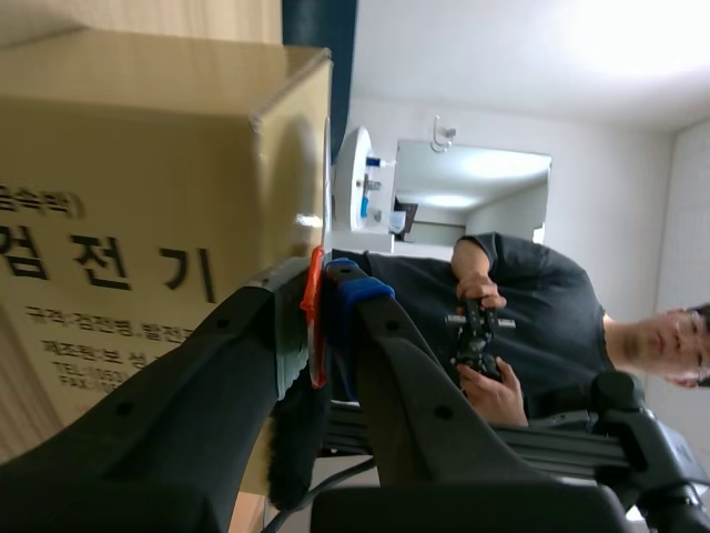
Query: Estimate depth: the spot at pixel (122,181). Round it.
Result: 0.1 meters
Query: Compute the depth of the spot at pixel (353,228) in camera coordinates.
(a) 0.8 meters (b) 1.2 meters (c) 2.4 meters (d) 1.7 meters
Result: (c) 2.4 meters
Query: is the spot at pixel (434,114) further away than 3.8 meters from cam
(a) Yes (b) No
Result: (b) No
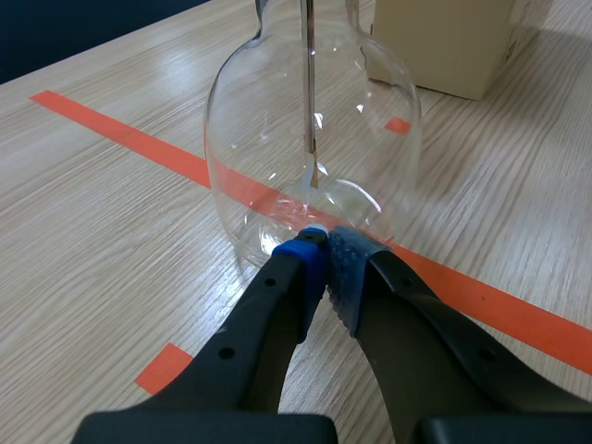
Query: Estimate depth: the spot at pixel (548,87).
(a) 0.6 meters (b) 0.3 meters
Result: (b) 0.3 meters
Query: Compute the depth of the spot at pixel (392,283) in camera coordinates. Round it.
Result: 0.1 meters
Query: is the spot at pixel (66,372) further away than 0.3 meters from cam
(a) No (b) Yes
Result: (a) No
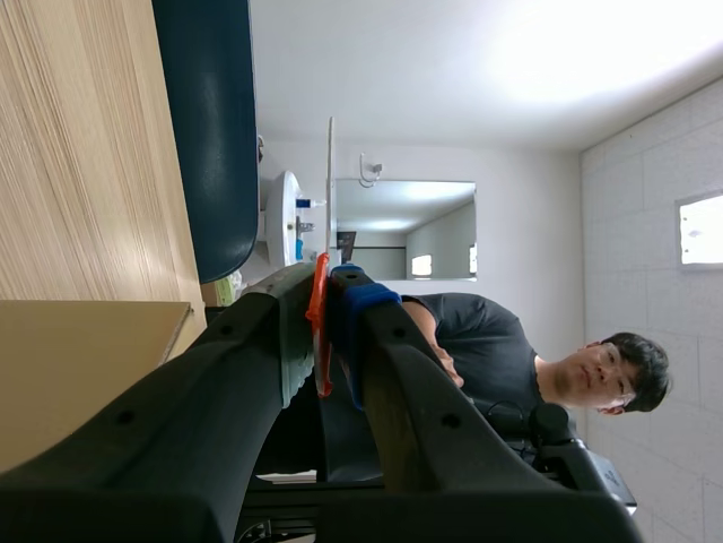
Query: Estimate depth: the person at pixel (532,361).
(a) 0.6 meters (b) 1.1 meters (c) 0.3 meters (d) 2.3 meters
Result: (b) 1.1 meters
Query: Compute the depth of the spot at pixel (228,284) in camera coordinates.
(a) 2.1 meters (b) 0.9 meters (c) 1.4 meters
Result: (a) 2.1 meters
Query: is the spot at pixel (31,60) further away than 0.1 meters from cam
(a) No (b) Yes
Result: (b) Yes
